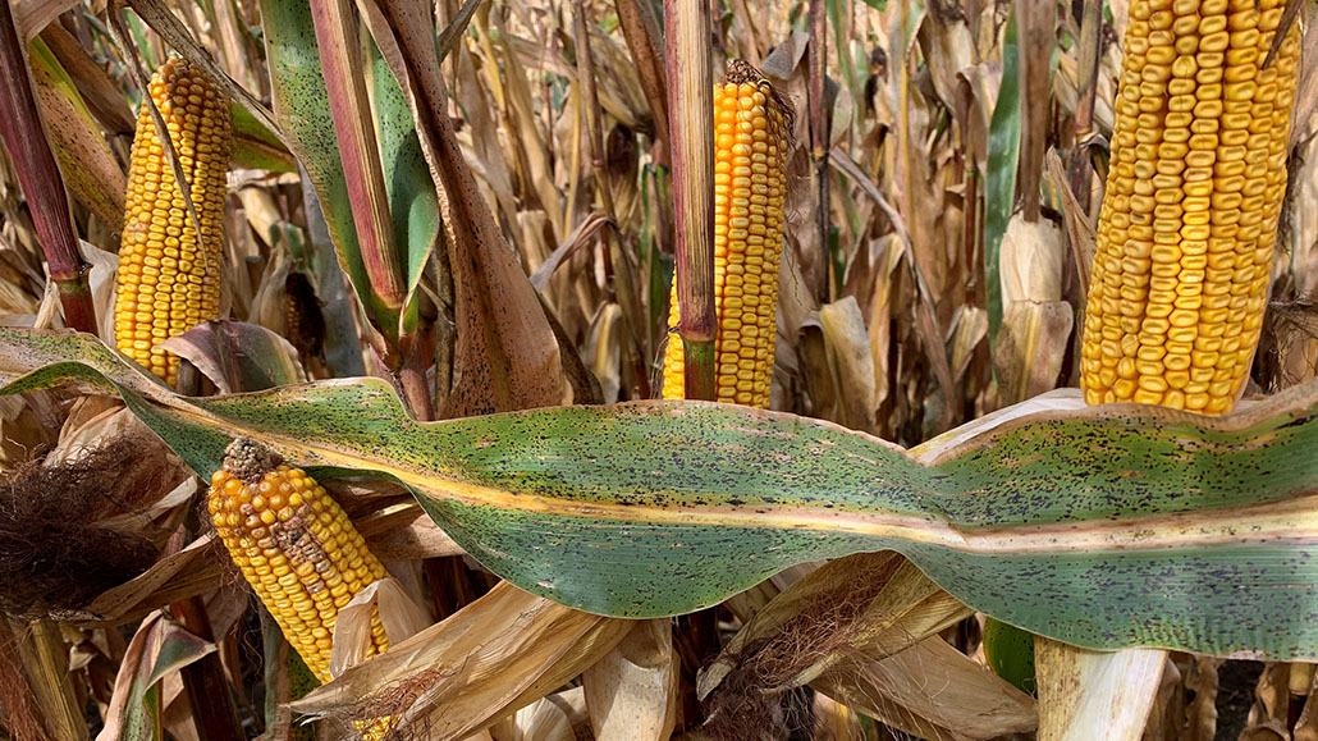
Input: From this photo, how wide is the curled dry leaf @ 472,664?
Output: It's about 4.8 centimeters across.
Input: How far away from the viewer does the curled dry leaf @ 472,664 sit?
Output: 47.6 centimeters.
